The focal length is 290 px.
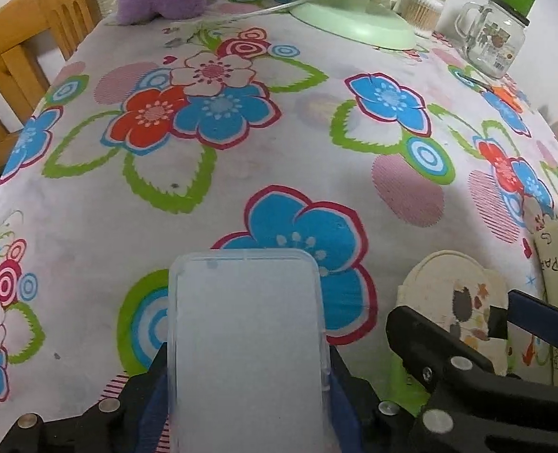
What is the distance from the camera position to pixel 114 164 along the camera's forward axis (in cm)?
16.2

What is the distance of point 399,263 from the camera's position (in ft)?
0.49

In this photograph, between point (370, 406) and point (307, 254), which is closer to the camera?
point (370, 406)

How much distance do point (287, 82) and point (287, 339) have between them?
20.0cm

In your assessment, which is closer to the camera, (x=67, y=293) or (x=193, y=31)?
(x=67, y=293)

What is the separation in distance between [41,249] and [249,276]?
0.13 metres

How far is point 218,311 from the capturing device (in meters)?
0.10

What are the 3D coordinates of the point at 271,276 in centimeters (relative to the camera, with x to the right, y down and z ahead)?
(-0.3, 1.8, 10.6)

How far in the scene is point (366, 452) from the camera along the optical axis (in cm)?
5.5

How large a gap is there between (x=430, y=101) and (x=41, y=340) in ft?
1.16

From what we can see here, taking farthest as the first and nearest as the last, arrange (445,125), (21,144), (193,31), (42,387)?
1. (193,31)
2. (445,125)
3. (21,144)
4. (42,387)

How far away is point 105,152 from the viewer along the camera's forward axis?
0.17 meters

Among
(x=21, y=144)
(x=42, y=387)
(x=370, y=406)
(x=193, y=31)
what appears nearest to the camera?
(x=370, y=406)

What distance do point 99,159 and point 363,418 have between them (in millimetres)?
199

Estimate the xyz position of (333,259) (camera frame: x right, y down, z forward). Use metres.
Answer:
(0.028, 0.016, 0.146)

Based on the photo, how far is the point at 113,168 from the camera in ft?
0.53

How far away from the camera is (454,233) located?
166 millimetres

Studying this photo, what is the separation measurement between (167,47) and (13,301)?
0.869ft

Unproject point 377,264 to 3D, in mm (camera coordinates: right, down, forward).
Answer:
(53, 19, 148)

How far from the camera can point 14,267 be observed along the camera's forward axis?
0.397 ft

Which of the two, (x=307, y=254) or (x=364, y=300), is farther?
(x=364, y=300)

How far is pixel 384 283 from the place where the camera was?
5.64 inches

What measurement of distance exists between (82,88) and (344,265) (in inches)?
10.51
